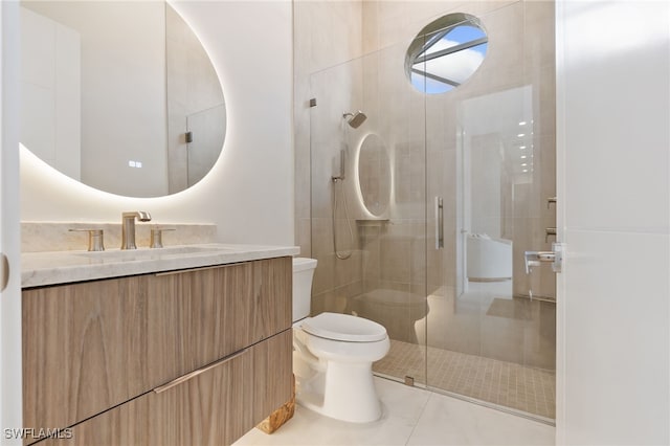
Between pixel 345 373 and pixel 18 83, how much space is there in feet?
5.09

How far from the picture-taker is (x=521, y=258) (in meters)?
2.03

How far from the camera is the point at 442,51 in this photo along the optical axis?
2369 mm

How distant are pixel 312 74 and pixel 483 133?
4.16 ft

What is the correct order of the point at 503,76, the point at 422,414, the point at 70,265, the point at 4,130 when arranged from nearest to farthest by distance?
the point at 4,130, the point at 70,265, the point at 422,414, the point at 503,76

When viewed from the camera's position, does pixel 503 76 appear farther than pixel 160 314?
Yes

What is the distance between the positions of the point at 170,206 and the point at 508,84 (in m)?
2.12

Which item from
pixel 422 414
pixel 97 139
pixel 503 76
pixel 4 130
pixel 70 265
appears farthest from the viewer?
pixel 503 76

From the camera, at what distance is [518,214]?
6.67 feet

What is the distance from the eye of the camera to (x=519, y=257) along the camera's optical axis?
204 cm

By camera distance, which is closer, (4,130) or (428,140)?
(4,130)

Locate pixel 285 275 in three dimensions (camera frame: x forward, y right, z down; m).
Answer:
(1.24, -0.19, 0.20)

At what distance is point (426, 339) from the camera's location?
7.15 ft

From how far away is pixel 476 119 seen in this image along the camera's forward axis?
2.13m

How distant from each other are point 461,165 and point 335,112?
99 centimetres

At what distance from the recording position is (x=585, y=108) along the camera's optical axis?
1.56ft

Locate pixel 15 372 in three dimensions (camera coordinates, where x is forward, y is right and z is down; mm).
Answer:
(422, -416, 194)

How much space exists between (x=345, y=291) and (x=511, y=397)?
1.17 m

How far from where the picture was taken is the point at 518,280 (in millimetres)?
2053

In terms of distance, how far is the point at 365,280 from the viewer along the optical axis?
2410mm

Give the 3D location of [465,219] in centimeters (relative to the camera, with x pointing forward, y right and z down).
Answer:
(214, 86, -2)

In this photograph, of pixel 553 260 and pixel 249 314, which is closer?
pixel 553 260

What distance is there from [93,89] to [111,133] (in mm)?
167
